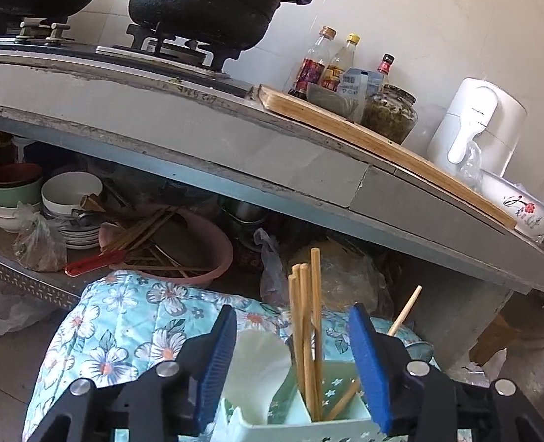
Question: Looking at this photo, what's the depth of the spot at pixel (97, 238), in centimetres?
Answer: Roughly 56.0 centimetres.

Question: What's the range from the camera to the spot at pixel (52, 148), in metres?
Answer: Its depth is about 0.725 metres.

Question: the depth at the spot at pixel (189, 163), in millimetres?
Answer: 301 millimetres.

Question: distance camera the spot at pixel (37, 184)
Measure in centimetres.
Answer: Approximately 51.9 centimetres.

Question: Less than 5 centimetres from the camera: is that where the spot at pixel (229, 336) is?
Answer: No.

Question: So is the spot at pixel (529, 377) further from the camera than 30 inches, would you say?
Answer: Yes.

